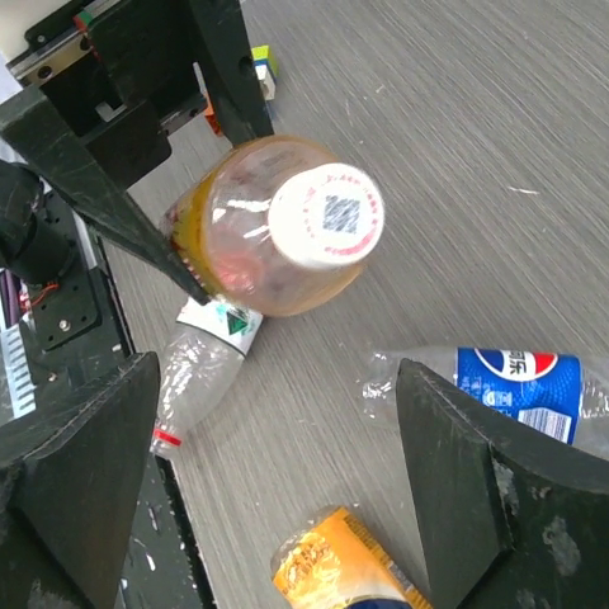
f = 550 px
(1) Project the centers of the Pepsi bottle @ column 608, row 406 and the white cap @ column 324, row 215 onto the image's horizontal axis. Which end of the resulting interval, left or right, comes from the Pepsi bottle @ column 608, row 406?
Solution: Right.
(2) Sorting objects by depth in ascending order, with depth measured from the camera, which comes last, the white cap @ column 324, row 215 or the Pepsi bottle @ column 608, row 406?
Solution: The Pepsi bottle.
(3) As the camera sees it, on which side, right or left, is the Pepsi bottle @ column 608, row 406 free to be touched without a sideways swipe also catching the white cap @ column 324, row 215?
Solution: Right.
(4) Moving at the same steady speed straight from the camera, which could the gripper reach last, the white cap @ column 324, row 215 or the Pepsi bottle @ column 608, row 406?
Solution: The Pepsi bottle.
